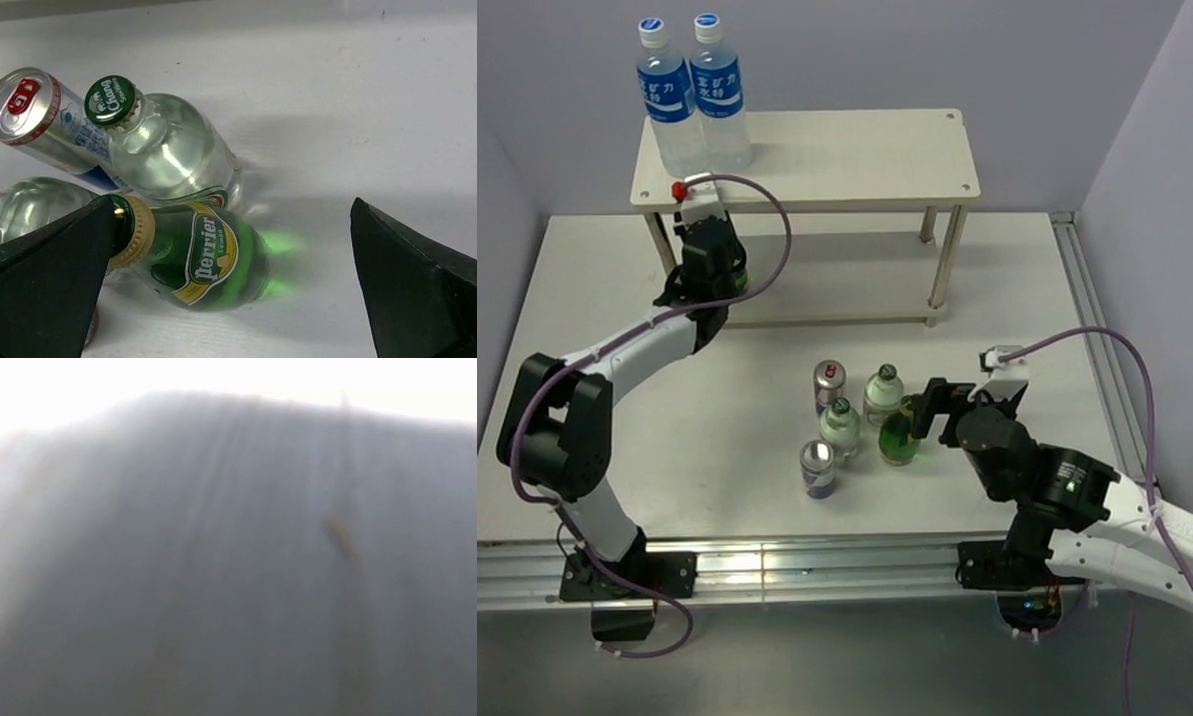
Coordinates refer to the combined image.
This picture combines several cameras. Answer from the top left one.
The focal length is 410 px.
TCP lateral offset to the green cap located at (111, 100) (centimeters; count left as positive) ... +5.9
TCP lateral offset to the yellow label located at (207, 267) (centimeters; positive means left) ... +1.4
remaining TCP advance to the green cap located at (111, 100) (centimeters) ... 6.6
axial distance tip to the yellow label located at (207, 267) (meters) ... 0.010
